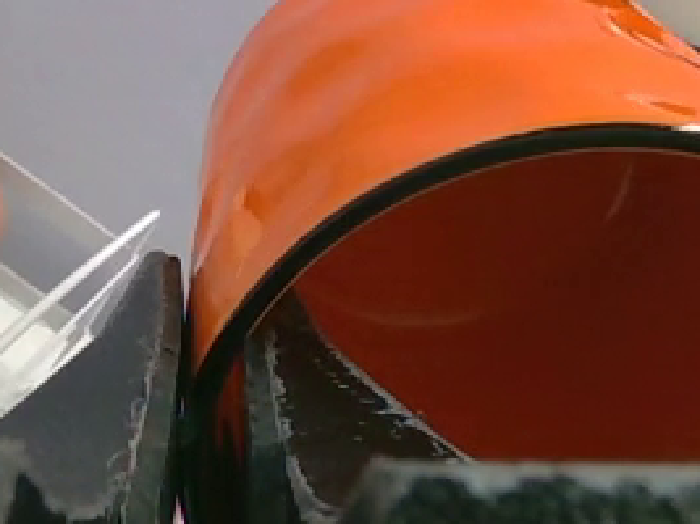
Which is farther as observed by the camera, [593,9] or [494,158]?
[593,9]

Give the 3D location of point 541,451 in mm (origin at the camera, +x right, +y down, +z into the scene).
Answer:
(28, 28, 163)

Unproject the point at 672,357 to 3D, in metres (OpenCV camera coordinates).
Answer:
(0.046, 0.013, 0.158)

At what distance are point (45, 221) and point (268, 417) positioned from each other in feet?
1.987

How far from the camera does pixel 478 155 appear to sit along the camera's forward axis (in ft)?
0.327

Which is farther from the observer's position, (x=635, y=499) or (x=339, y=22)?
(x=339, y=22)

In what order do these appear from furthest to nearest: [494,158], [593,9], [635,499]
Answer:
[593,9]
[494,158]
[635,499]

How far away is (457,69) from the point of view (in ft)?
0.378

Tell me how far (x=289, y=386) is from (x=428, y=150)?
0.087ft

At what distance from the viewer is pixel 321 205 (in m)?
0.104

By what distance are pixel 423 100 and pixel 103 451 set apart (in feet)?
0.170

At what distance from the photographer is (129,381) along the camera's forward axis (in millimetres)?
97

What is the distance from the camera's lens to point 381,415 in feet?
0.300

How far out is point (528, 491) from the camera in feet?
0.123

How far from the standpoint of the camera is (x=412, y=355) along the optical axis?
0.578ft

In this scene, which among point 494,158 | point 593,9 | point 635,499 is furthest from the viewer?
point 593,9

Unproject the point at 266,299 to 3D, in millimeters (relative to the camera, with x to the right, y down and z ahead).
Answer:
(-9, 4, 104)

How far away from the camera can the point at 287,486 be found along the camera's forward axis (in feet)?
0.245

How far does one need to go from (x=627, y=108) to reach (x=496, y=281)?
7.9 centimetres

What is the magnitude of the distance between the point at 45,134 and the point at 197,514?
23.33 inches

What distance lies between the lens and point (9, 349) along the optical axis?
1.921ft

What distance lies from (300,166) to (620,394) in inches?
2.85
